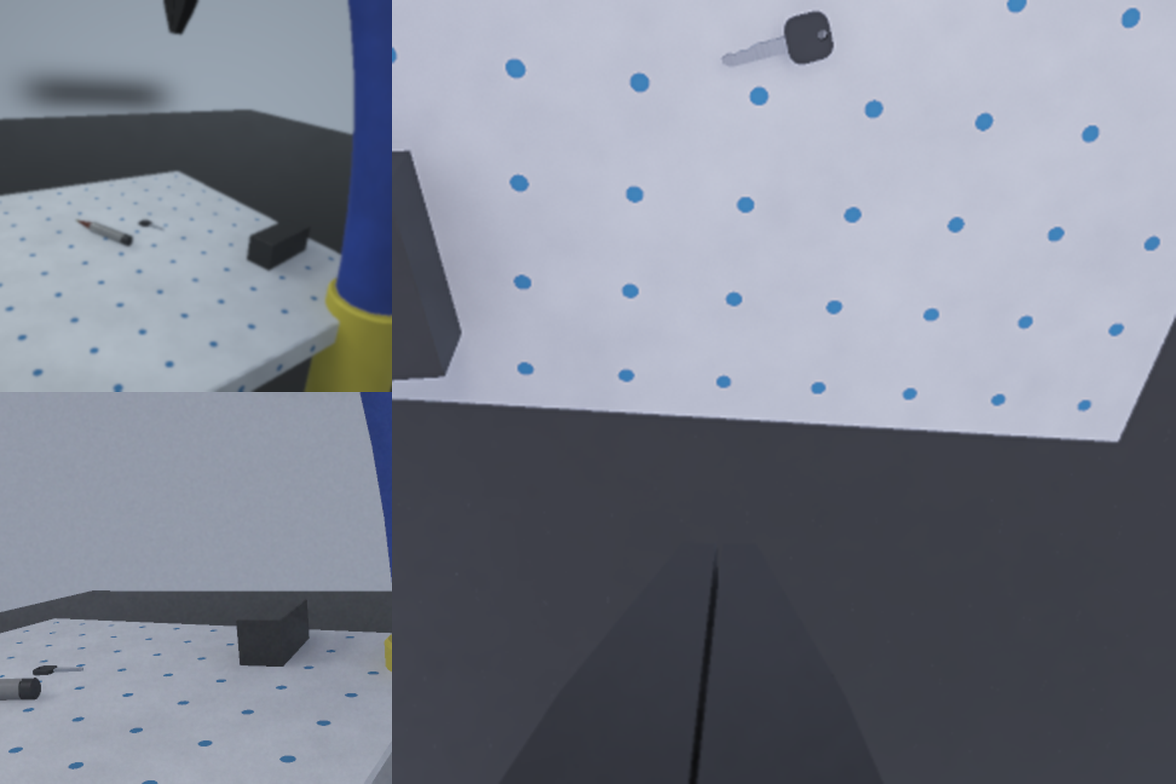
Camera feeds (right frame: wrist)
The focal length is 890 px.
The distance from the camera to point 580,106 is 37cm.
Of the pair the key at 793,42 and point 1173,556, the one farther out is point 1173,556.
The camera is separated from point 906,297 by 43cm.
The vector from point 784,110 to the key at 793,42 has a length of 3cm.
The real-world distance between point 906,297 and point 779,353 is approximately 7cm.
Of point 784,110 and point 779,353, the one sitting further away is point 779,353.
